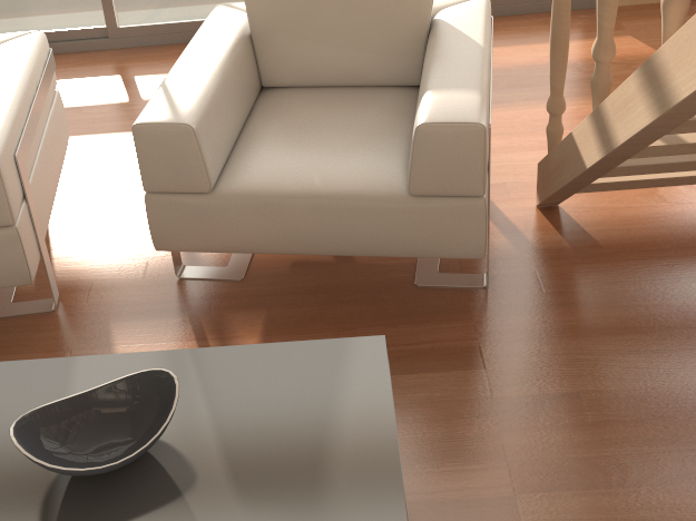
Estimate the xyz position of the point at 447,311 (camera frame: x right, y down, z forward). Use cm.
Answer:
(26, 13, 268)

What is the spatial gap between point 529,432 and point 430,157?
68cm

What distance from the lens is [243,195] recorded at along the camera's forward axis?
252 cm

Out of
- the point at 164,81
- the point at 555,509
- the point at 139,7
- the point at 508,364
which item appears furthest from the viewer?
the point at 139,7

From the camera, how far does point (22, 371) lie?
2.10 meters

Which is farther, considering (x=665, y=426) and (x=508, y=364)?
(x=508, y=364)

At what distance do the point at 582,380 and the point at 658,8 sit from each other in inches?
99.8

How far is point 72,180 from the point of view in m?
3.42

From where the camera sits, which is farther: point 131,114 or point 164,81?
point 131,114

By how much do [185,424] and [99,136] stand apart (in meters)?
2.03

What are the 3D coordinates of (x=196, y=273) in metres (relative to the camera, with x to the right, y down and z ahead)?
(-0.45, 0.04, 2.89)

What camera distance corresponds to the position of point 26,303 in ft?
9.23

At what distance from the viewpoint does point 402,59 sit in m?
2.90

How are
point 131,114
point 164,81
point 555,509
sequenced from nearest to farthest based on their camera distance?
point 555,509 < point 164,81 < point 131,114

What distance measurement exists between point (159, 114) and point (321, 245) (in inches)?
21.0

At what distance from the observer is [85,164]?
3.51 m

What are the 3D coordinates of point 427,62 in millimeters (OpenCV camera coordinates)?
(213, -533, 2654)

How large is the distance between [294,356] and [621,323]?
96 centimetres

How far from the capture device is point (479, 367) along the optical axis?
8.14ft

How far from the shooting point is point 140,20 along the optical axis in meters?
4.37

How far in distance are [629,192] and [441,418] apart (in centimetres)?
117

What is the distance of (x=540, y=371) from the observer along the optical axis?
8.07 ft

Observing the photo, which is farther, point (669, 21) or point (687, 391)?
point (687, 391)
